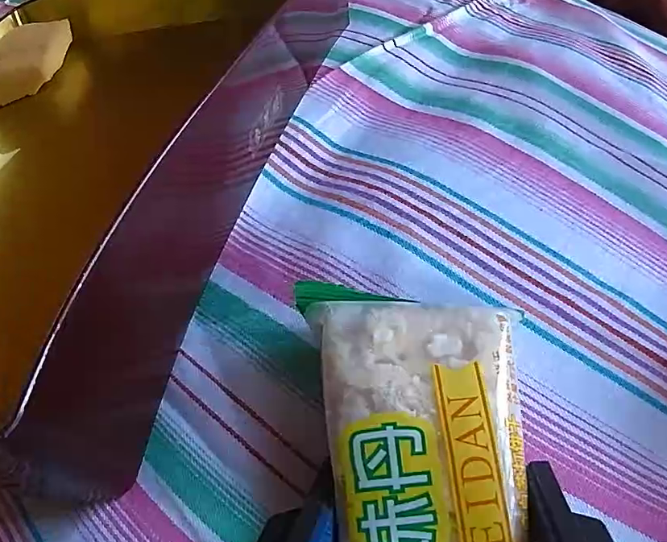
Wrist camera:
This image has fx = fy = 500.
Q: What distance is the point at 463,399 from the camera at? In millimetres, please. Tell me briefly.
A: About 107 mm from the camera.
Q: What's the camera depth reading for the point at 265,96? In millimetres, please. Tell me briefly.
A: It's 176 mm away.
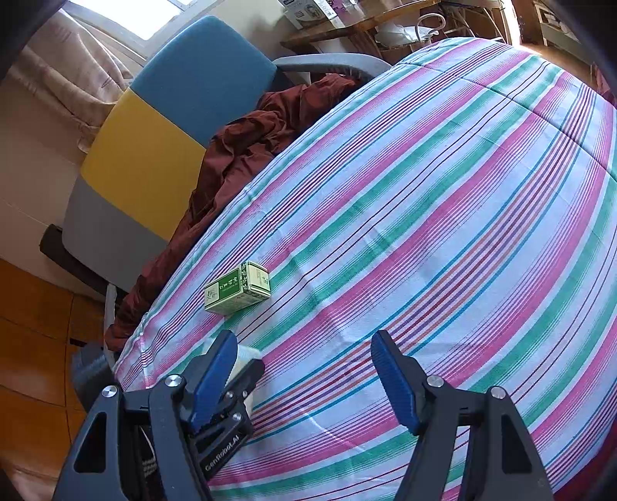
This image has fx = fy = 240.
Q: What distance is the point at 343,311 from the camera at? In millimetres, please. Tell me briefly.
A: About 184 mm from the camera.
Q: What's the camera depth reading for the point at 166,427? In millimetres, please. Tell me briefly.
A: It's 49 mm away.
